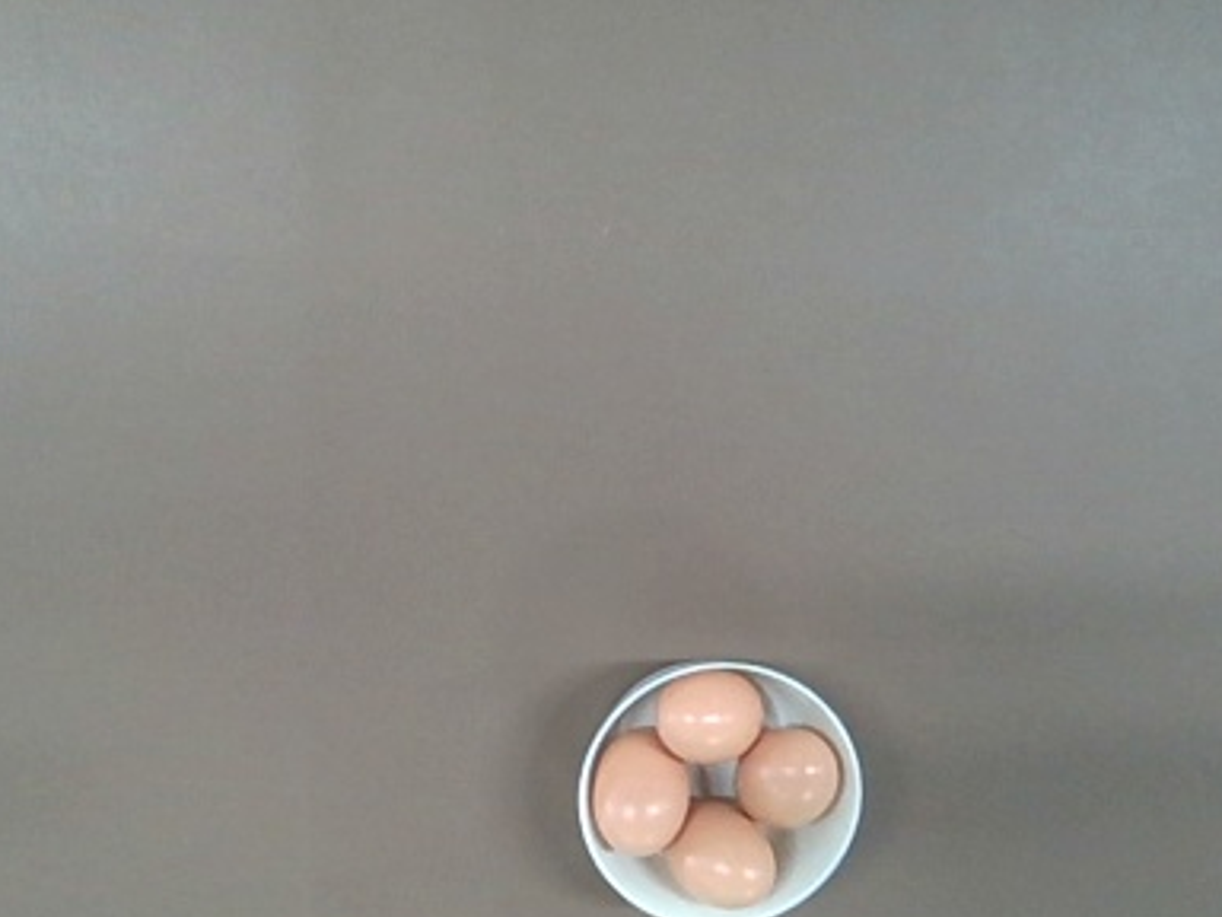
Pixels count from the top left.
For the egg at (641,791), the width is 0.04 metres.
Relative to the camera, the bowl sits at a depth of 0.53 metres.
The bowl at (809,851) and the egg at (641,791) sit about 0.08 metres from each other.
